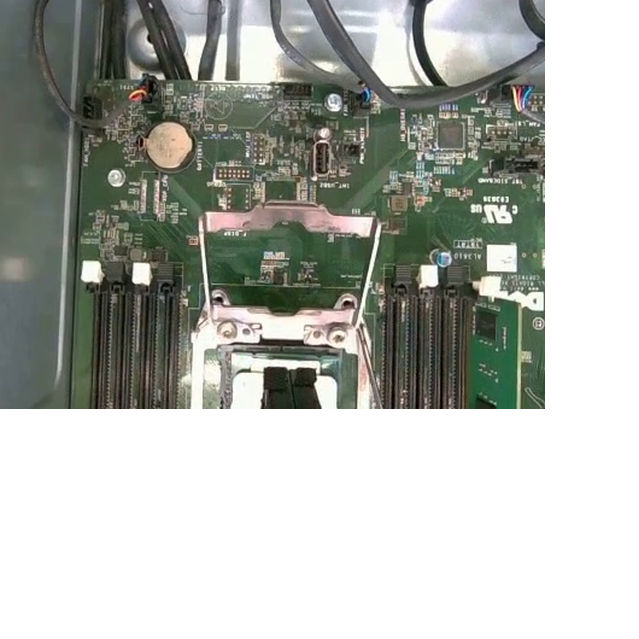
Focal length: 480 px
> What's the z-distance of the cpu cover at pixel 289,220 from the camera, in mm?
201 mm
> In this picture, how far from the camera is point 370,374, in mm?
200 mm
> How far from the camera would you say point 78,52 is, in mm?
207 mm
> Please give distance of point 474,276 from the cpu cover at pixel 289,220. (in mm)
84 mm
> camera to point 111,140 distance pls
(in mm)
210 mm
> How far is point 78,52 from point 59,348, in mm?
127 mm
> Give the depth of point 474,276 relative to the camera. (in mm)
208 mm
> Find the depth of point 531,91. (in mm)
194 mm
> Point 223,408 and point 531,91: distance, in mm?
182 mm
